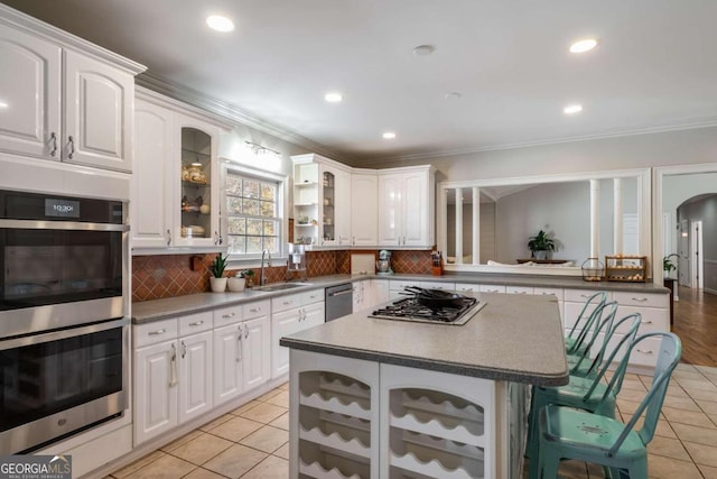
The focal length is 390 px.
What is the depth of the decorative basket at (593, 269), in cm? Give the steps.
Edge pixels: (592, 257), (592, 281)
True span ≈ 28.7 cm
Apparent span = 281 - 257 = 24 px
Distance from the camera = focal length * true span / apparent span = 390 * 28.7 / 24 = 466.4 cm
